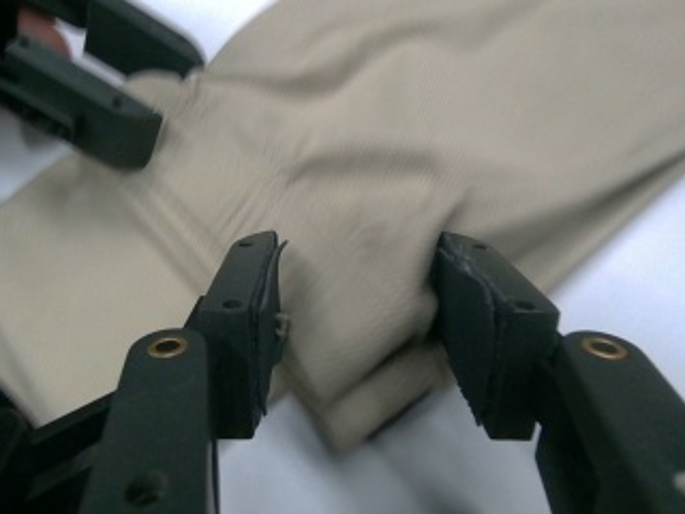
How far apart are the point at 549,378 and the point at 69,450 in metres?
0.069

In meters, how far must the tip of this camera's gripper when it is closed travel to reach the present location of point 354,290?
0.015

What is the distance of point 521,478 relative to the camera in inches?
3.82

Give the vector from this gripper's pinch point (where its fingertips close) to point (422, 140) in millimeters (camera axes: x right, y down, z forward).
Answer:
(19, -39, 17)

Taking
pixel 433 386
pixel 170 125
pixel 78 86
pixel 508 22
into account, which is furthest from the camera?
pixel 508 22

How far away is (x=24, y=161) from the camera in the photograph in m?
0.169

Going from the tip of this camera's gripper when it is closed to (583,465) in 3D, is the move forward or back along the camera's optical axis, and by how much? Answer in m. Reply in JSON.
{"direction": "back", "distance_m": 0.051}

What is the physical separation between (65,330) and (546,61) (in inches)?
6.40

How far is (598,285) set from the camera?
0.364ft

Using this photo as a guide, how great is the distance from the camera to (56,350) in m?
0.112

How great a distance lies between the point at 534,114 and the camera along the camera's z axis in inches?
5.37

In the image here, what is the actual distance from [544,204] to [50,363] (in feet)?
0.406

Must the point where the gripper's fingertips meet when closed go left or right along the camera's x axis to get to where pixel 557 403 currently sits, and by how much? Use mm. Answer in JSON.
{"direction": "right", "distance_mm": 27}

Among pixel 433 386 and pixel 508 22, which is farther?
pixel 508 22

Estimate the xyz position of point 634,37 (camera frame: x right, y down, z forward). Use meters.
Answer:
(0.093, -0.070, 0.152)

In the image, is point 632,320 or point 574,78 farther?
point 574,78

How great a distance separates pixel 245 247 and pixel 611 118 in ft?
0.349

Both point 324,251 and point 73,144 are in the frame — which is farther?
point 73,144

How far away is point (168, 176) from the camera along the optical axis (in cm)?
12.8

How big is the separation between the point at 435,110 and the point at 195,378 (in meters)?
0.111

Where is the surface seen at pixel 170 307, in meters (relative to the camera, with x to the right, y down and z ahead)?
(-0.042, 0.012, 0.112)

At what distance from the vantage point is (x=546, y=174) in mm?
118

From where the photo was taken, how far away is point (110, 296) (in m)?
0.119

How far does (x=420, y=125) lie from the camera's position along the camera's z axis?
5.34 inches

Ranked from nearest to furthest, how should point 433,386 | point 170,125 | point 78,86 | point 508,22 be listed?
point 433,386, point 78,86, point 170,125, point 508,22

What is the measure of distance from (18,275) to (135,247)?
39 millimetres

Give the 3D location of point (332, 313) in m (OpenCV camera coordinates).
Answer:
(-0.002, 0.012, 0.096)
